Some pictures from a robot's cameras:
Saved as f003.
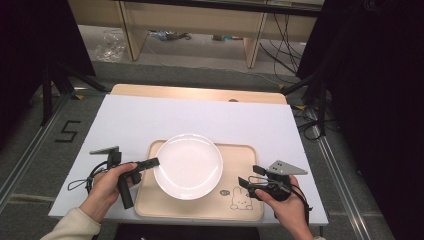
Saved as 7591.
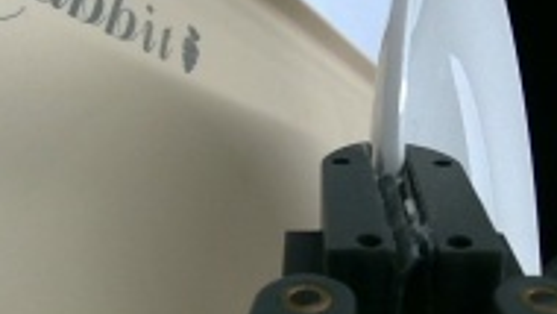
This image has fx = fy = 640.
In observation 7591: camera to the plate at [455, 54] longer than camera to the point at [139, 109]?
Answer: yes
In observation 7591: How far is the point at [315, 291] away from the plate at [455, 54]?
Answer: approx. 18 cm
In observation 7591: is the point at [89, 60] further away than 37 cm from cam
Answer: no
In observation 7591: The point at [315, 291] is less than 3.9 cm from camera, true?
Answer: no
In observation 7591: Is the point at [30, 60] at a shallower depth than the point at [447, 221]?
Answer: no
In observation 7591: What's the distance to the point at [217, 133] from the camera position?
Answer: approx. 23 cm
